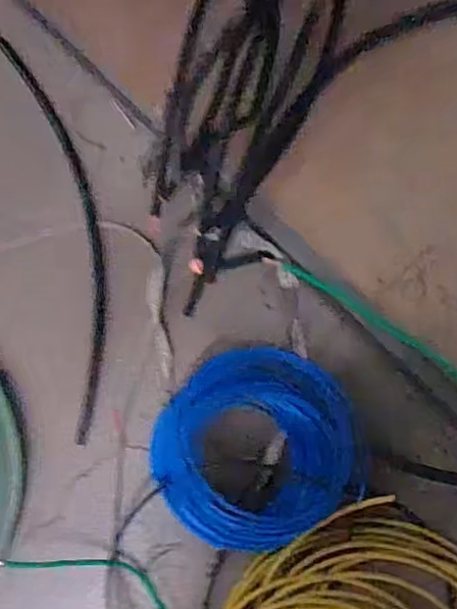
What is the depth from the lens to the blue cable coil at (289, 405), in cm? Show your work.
Edge pixels: (149, 454), (364, 454)
True span parallel to the image plane ≈ 23.9 cm
Apparent span = 364 − 149 = 215 px
Focal length ≈ 610 px
Depth = focal length × true span / apparent span = 610 × 23.9 / 215 = 67.8 cm
